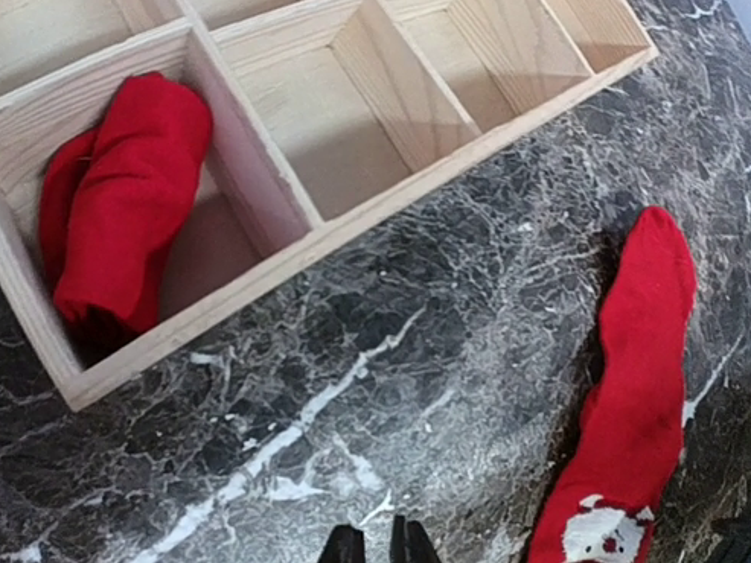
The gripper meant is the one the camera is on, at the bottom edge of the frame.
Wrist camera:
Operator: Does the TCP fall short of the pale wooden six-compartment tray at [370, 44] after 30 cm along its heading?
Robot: Nope.
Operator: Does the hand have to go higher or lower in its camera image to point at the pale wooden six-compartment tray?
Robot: Up.
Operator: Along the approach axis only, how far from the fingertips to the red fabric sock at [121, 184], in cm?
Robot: 6.8 cm.
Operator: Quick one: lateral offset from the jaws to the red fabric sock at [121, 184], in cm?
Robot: Left 6.9 cm.
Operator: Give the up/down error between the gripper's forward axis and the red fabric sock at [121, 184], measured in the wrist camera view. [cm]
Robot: Up 5.1 cm.
